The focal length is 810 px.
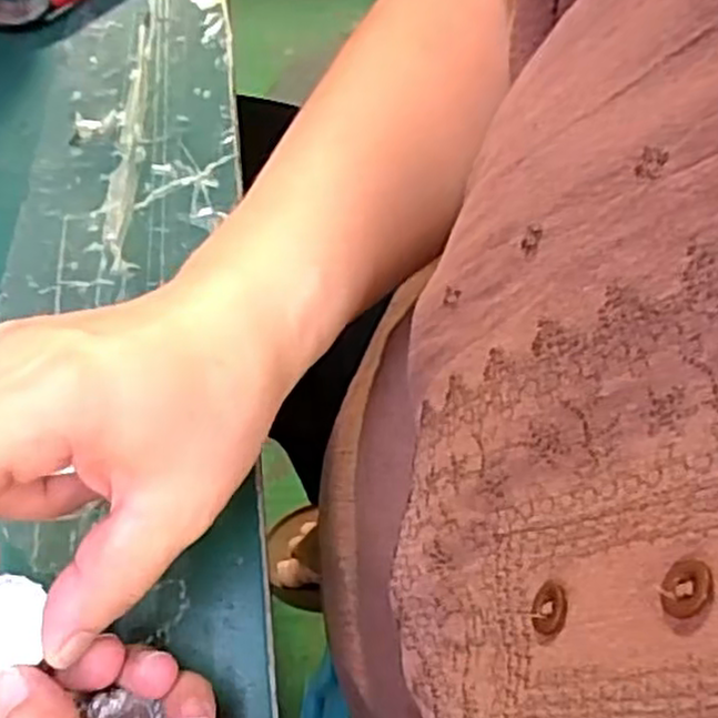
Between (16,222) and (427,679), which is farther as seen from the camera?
(16,222)

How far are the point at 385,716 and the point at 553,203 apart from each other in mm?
219

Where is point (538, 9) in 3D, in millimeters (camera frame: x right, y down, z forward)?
(54, -104, 267)

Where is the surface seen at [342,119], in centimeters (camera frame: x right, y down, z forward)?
(-0.6, -7.7, 27.8)

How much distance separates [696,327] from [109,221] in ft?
0.751

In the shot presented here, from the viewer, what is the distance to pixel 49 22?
0.353 metres

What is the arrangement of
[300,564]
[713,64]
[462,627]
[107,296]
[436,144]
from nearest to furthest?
[713,64] → [462,627] → [436,144] → [107,296] → [300,564]

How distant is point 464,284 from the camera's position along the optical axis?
0.766ft

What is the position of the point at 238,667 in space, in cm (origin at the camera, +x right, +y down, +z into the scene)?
(-4.2, 10.7, 26.4)

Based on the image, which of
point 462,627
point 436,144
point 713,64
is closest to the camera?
point 713,64

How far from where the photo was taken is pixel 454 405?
0.232m

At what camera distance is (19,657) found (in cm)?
20.7

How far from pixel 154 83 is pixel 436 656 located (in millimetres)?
256

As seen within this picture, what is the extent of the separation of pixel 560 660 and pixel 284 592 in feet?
2.107

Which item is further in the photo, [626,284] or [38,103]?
[38,103]

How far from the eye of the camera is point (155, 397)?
19.9 cm

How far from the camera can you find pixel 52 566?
272 millimetres

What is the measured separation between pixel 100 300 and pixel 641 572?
0.715ft

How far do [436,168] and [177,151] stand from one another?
4.58 inches

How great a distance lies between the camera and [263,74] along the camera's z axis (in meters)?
1.286

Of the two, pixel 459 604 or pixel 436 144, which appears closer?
pixel 459 604

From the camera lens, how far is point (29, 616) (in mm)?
212

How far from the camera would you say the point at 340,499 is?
36.8 centimetres
